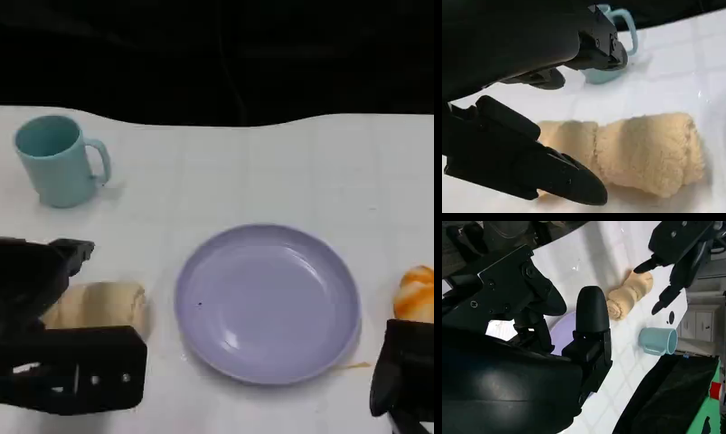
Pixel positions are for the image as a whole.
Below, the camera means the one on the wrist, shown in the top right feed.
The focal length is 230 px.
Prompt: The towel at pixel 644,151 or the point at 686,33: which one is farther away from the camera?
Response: The point at 686,33

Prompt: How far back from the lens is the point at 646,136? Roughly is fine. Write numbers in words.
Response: Seven inches

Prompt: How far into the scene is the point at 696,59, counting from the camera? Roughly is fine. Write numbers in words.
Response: Thirteen inches

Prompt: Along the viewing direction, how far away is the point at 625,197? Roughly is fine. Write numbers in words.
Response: Eight inches

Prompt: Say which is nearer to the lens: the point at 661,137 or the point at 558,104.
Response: The point at 661,137

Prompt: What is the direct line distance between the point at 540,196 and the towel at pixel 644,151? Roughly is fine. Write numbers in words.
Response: Five inches

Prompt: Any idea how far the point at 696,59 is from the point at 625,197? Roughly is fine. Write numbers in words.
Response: Nine inches

